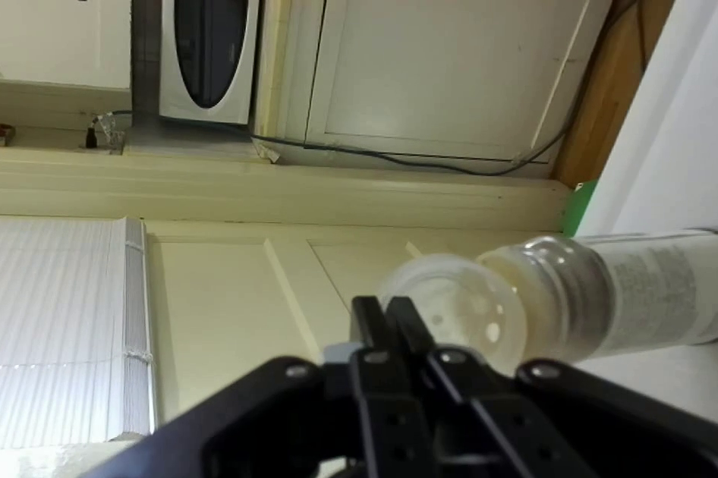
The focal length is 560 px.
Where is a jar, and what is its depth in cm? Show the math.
Pixel: (661, 291)
Opposite edges: (565, 237), (582, 360)
Size in pixels = sqrt((582 - 565)**2 + (360 - 237)**2) = 124 px
Real size ~ 4.3 cm
Depth = focal length * real size / size in pixels = 560 * 4.3 / 124 = 19.4 cm
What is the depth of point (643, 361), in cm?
25.3
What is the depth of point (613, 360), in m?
0.269
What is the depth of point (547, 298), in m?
0.174
